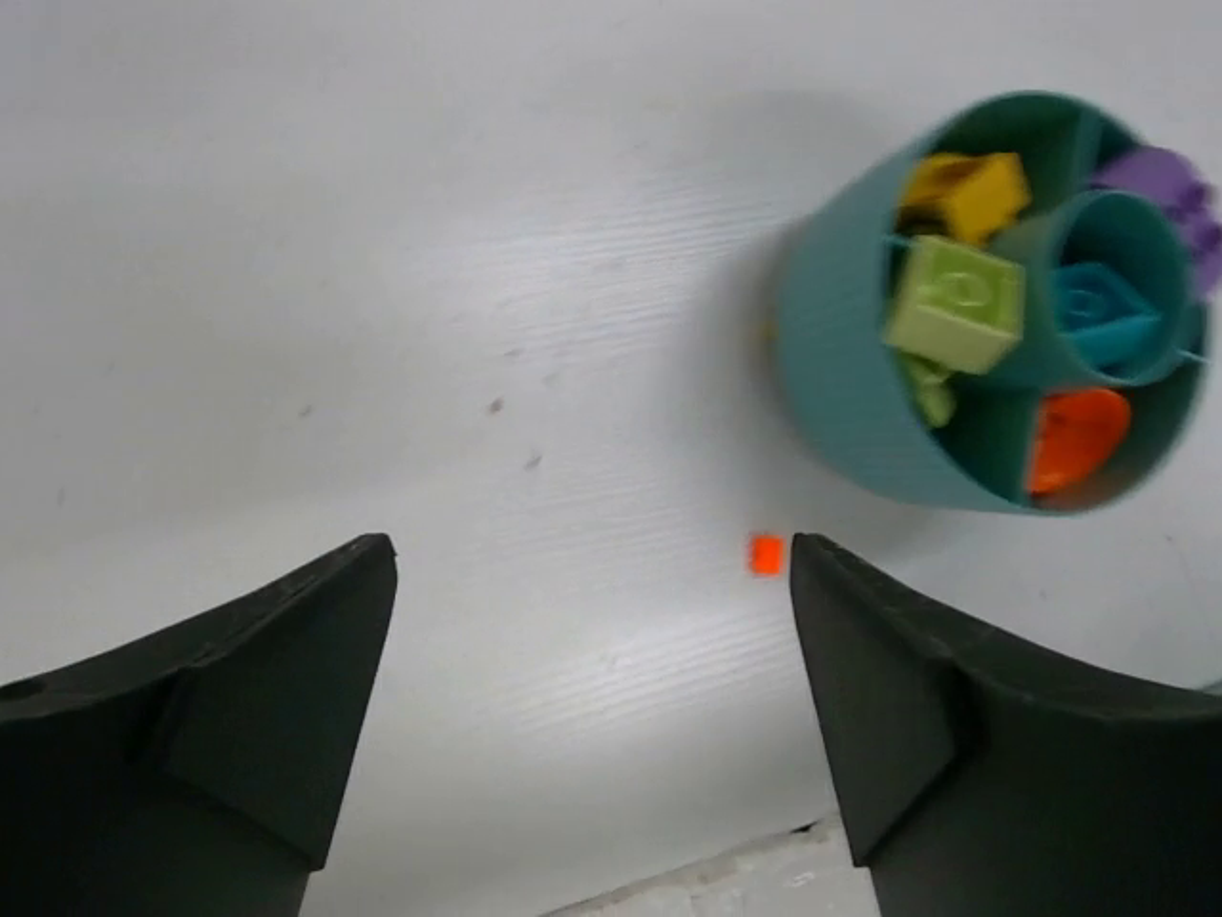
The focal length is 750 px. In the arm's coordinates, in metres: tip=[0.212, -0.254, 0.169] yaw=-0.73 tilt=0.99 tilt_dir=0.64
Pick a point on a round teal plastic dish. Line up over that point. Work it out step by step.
Round teal plastic dish: pixel (842, 377)
Going straight down, the gripper lands at: (491, 536)
Error right in the picture ≈ 0.114 m
Error up in the picture ≈ 0.056 m
Picture right, in the arm's axes = (cos(yaw), sin(yaw)) = (cos(-0.73), sin(-0.73)) = (0.745, -0.667)
Picture up, in the arm's axes = (-sin(yaw), cos(yaw)) = (0.667, 0.745)
Move = error right × picture right + error up × picture up = 0.114 × (0.745, -0.667) + 0.056 × (0.667, 0.745) = (0.122, -0.034) m
Target = tip + move = (0.212, -0.254) + (0.122, -0.034) = (0.334, -0.288) m
Distance to move = √(0.122² + (-0.034)²) = 0.127 m
Lined up before the move (within 0.02 m)? 0.127 ≥ 0.02, so no
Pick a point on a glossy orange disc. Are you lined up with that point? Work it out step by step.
Glossy orange disc: pixel (1083, 425)
Going straight down, the gripper lands at: (491, 536)
Error right in the picture ≈ 0.216 m
Error up in the picture ≈ 0.040 m
Picture right, in the arm's axes = (cos(yaw), sin(yaw)) = (cos(-0.73), sin(-0.73)) = (0.745, -0.667)
Picture up, in the arm's axes = (-sin(yaw), cos(yaw)) = (0.667, 0.745)
Move = error right × picture right + error up × picture up = 0.216 × (0.745, -0.667) + 0.040 × (0.667, 0.745) = (0.188, -0.114) m
Target = tip + move = (0.212, -0.254) + (0.188, -0.114) = (0.400, -0.368) m
Distance to move = √(0.188² + (-0.114)²) = 0.220 m
Lined up (within 0.02 m)? 0.220 ≥ 0.02, so no
